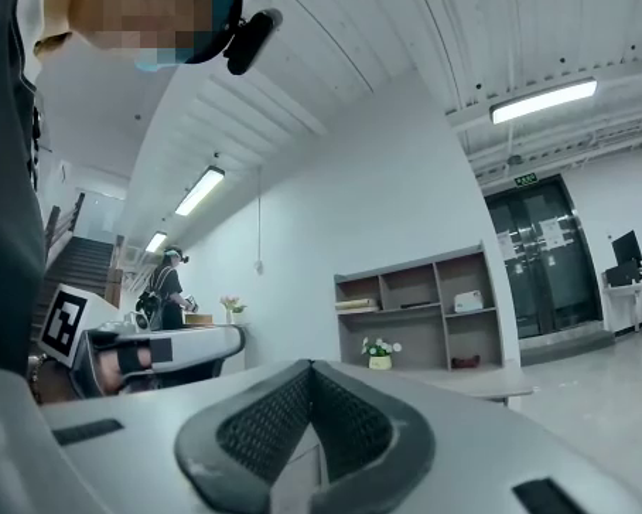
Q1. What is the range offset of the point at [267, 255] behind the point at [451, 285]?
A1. Approximately 3.3 ft.

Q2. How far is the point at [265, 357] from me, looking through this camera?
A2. Approximately 6.0 ft.

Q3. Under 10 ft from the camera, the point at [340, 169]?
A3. Yes.

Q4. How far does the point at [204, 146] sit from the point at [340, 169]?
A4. Approximately 5.2 ft.

